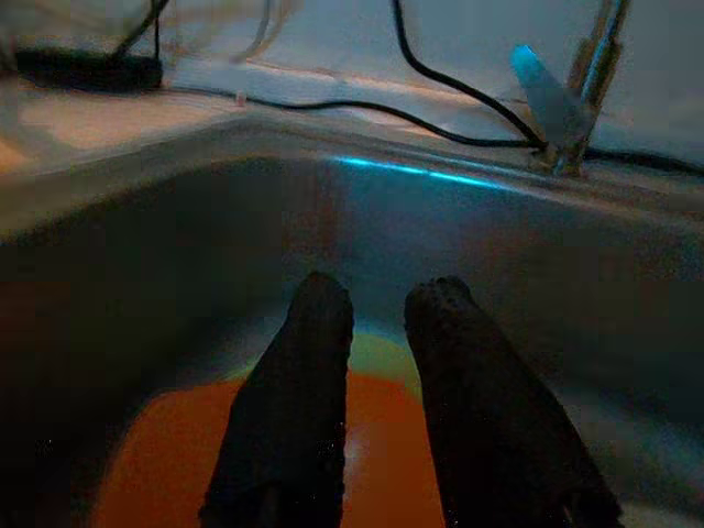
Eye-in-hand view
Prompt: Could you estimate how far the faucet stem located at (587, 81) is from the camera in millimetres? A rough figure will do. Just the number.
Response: 296

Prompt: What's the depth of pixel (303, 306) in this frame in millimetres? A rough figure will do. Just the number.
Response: 86

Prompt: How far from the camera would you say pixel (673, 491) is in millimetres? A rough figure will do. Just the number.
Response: 288

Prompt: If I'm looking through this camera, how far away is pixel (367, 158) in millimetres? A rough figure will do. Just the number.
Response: 331

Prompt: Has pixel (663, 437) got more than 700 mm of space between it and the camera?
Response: nope

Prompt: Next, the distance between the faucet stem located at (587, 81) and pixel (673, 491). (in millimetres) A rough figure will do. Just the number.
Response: 279

